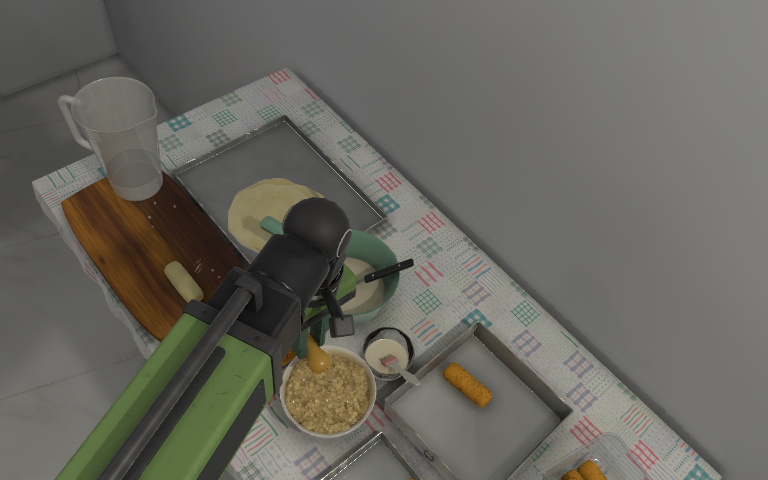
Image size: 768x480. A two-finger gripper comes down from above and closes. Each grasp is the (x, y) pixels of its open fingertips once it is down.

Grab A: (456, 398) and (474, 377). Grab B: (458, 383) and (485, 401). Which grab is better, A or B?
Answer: A

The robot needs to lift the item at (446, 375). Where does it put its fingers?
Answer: [[456, 403], [481, 378]]

